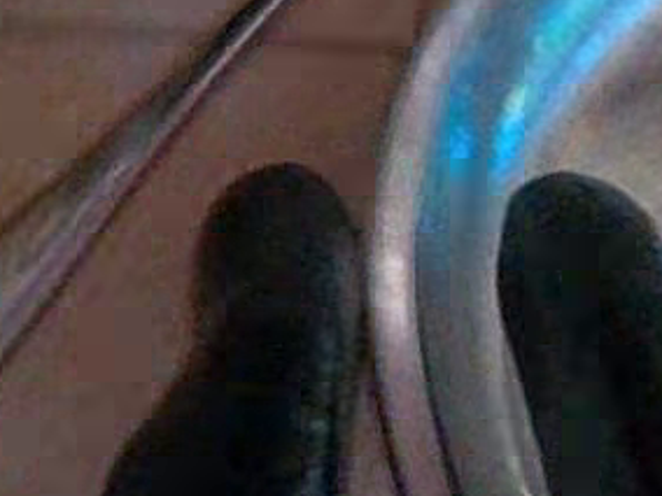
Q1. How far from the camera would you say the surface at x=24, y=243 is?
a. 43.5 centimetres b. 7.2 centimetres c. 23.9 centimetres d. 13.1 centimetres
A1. d.

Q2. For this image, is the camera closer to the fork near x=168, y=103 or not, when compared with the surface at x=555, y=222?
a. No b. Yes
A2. a.

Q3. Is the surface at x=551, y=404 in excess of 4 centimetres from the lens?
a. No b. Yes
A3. b.

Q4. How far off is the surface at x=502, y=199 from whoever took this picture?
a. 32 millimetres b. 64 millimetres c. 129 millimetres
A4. c.

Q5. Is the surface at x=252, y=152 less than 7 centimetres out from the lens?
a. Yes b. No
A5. b.

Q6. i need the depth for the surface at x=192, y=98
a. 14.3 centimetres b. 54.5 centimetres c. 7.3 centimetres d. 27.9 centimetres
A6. a.

